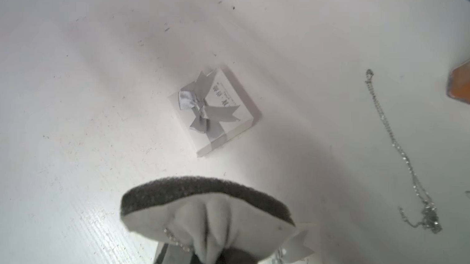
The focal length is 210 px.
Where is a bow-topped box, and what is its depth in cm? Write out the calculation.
Location: (212, 112)
Opposite edges: (183, 126), (236, 93)
Span in the image = sqrt((236 - 183)**2 + (126 - 93)**2) = 62 px
Actual span ~ 7.1 cm
Distance from the camera = focal length * actual span / span in the image = 210 * 7.1 / 62 = 24.0 cm
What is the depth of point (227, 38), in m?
0.316
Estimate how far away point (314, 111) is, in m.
0.271
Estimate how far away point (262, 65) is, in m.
0.297
